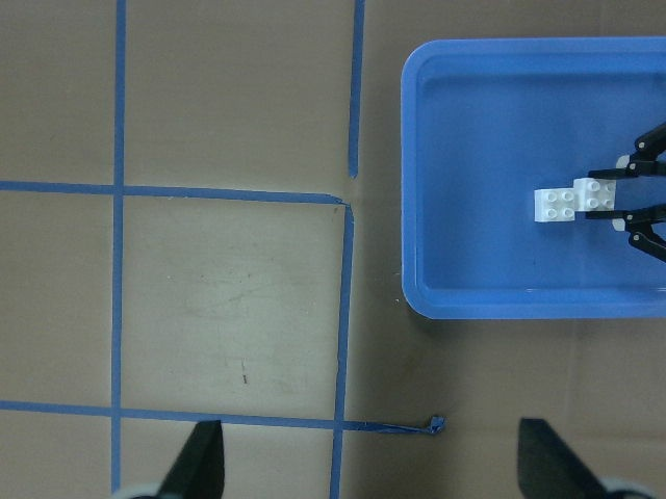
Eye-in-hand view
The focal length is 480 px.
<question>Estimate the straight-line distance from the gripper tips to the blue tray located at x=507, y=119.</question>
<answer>0.405 m.</answer>
